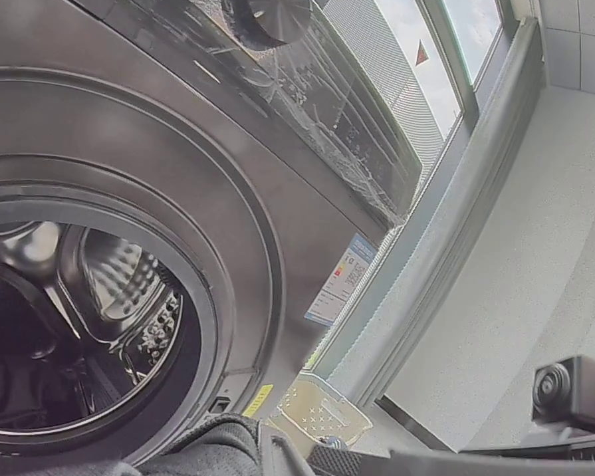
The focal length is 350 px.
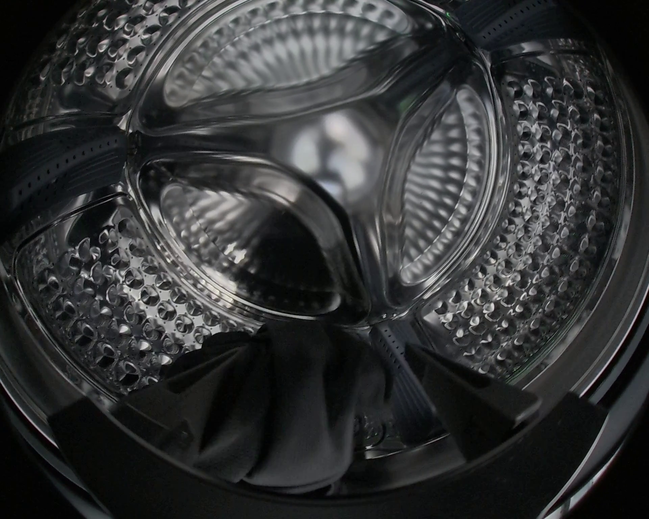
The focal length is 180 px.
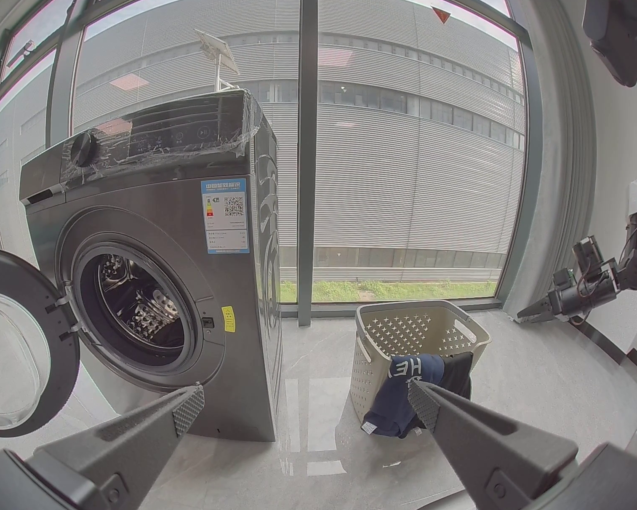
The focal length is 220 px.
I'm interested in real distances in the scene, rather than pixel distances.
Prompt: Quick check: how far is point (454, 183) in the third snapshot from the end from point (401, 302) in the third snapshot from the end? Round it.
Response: Approx. 0.8m

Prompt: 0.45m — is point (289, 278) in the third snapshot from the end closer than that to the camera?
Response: Yes

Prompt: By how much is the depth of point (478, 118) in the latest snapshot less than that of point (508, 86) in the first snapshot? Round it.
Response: 0.9m

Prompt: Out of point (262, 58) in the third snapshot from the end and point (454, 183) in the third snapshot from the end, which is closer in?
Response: Point (262, 58) in the third snapshot from the end

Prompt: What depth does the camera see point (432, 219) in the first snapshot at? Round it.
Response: Approx. 2.0m

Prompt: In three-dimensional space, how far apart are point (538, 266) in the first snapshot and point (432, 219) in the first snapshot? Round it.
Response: Approx. 0.8m

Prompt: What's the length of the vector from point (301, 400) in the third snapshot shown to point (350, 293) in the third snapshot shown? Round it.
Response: Approx. 0.7m

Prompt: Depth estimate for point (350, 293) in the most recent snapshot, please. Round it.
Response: Approx. 1.3m

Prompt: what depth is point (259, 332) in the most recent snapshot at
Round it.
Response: Approx. 0.4m

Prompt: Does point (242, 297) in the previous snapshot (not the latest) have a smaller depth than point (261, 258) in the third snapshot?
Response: Yes

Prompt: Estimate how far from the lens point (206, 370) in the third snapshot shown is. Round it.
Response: Approx. 0.4m

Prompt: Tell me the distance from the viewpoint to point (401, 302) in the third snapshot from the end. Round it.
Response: Approx. 1.9m

